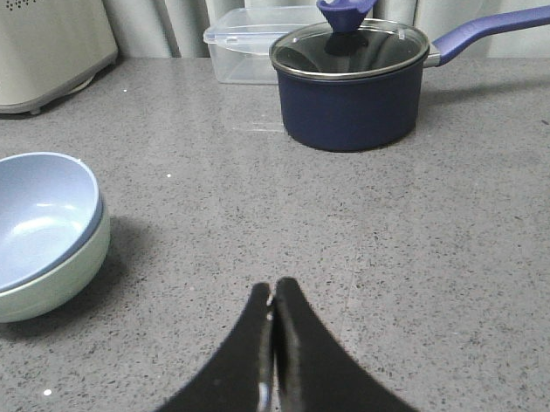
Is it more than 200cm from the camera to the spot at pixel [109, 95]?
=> no
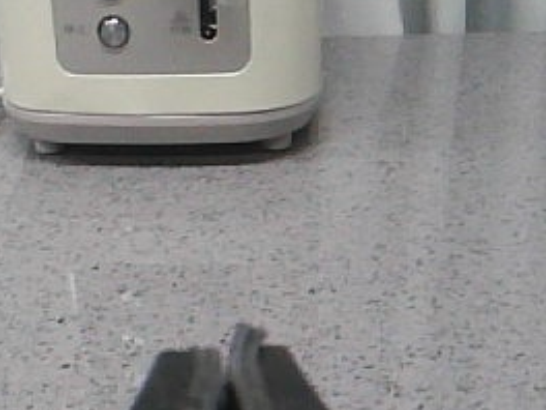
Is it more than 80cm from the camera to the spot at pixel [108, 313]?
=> no
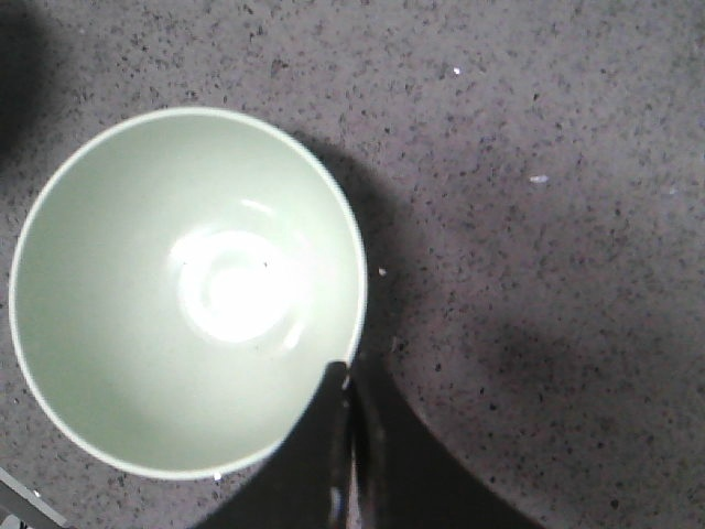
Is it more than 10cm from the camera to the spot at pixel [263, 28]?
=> yes
